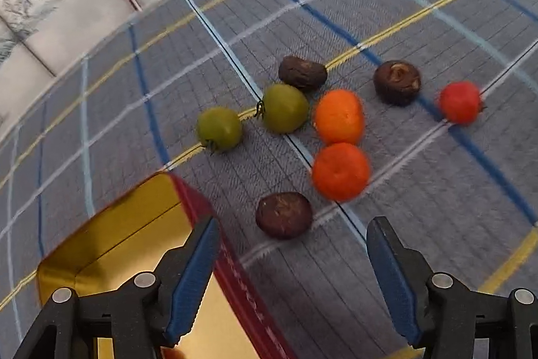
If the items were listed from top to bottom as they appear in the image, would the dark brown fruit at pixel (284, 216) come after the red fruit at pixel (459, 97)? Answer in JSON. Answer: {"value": "yes"}
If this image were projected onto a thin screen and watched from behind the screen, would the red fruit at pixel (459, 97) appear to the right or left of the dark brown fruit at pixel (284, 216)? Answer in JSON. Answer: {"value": "left"}
